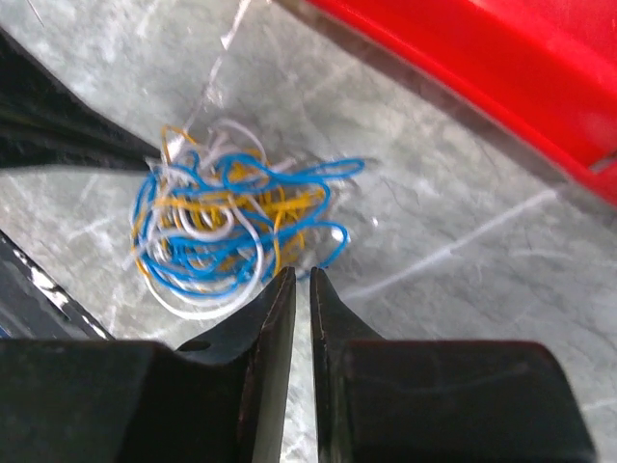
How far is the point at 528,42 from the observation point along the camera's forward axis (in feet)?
0.274

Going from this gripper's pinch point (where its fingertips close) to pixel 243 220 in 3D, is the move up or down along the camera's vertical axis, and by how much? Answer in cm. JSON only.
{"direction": "up", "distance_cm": 2.2}

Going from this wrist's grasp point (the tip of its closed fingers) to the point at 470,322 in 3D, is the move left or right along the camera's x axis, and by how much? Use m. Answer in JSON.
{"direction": "right", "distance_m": 0.065}

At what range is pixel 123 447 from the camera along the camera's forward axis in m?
0.031

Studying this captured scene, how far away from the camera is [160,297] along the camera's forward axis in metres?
0.197

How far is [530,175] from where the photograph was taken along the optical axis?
12.8 cm

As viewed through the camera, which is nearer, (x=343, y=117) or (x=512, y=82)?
(x=512, y=82)

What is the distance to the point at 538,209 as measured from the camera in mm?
129

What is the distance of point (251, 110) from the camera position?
158 mm

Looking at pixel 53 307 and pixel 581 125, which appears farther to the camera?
pixel 53 307

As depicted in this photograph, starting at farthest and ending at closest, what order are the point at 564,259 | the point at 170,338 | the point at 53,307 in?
the point at 53,307 → the point at 170,338 → the point at 564,259

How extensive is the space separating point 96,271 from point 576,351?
0.229m

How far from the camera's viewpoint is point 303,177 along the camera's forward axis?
151mm

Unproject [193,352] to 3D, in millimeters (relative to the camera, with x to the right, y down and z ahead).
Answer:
(-22, 22, 67)

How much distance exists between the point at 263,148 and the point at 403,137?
5.8 centimetres

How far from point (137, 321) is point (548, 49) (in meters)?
0.214

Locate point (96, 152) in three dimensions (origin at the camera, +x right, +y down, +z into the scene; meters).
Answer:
(-0.064, -0.022, 0.109)

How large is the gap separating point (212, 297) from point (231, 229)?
40 mm

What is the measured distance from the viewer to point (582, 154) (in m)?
0.092

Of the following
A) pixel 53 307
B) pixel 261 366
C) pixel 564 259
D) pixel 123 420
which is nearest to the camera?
pixel 123 420

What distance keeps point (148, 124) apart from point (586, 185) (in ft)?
0.568

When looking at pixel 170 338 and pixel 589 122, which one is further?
pixel 170 338

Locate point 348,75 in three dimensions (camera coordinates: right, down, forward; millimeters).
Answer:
(12, -58, 142)

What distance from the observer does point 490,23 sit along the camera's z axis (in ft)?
0.281

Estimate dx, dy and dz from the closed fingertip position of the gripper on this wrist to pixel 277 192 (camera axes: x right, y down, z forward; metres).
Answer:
(-0.010, -0.034, 0.005)

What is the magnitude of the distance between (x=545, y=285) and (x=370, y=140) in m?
0.082

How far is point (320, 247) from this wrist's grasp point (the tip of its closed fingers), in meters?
0.017
